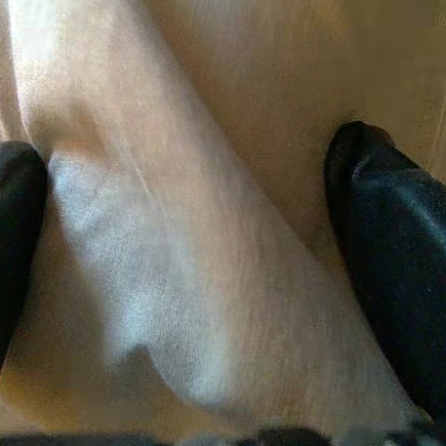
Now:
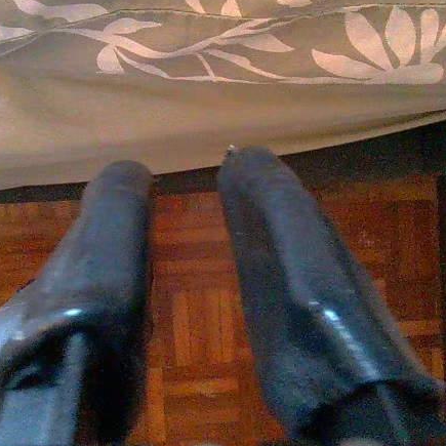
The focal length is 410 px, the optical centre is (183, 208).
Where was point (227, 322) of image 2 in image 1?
out of view
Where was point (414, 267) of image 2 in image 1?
out of view
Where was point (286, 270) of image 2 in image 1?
on the gripper
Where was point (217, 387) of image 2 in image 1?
out of view
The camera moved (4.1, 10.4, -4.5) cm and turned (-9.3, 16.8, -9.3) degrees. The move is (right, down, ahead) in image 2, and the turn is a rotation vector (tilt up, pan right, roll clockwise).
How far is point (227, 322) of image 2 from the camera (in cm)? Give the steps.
In image 1: out of view, so can't triangulate
Depth ≈ 74.9 cm
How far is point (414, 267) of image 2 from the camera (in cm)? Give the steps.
In image 1: out of view, so can't triangulate
Depth ≈ 78.0 cm
